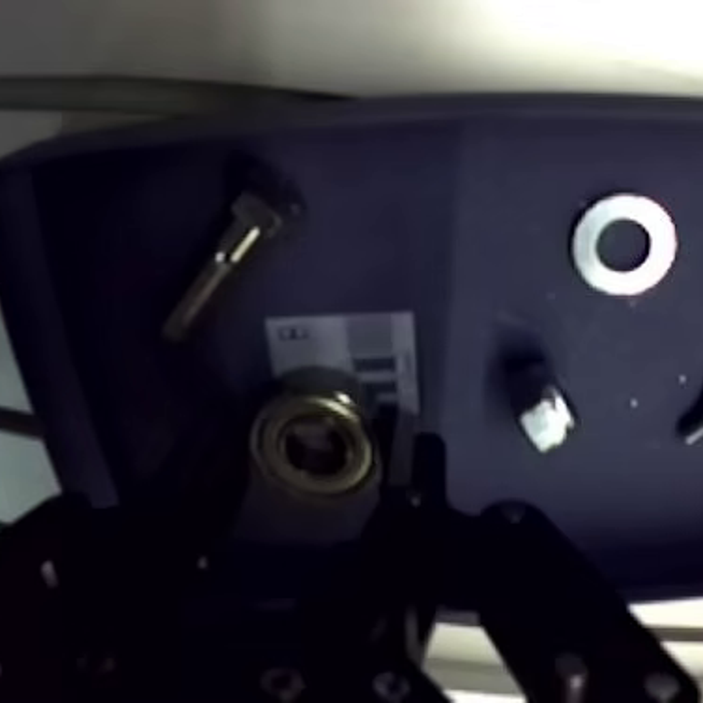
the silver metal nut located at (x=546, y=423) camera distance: 160 millimetres
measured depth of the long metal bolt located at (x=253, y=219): 141 millimetres
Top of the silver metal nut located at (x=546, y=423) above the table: 26 millimetres
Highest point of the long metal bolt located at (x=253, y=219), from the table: 24 millimetres
